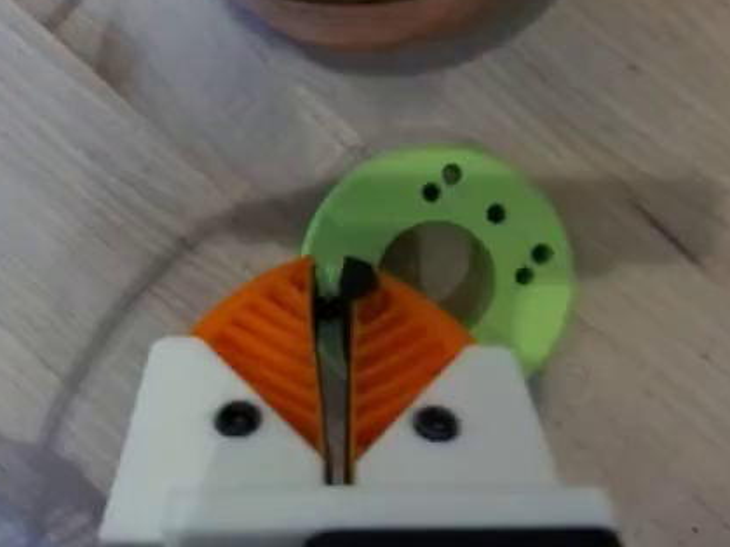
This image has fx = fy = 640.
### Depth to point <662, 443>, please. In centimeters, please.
23.1 cm

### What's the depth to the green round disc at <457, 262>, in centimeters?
22.2 cm

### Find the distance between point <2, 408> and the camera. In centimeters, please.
22.7 cm

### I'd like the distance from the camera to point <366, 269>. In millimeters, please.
187 mm

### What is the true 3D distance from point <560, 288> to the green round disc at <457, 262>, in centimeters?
3.4 cm

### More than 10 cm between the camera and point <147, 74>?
yes

